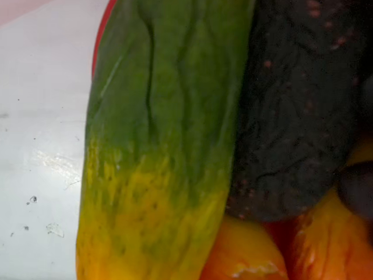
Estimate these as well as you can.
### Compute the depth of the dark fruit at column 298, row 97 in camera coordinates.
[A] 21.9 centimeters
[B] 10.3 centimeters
[B]

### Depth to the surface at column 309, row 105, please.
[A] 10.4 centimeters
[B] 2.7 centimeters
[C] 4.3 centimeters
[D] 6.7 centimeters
[A]

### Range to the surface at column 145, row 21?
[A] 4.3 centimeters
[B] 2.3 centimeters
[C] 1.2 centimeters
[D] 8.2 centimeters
[D]

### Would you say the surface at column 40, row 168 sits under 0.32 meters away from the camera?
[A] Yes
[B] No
[A]

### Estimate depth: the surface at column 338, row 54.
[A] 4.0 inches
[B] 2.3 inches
[A]

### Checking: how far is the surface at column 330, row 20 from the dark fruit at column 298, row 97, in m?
0.021 meters

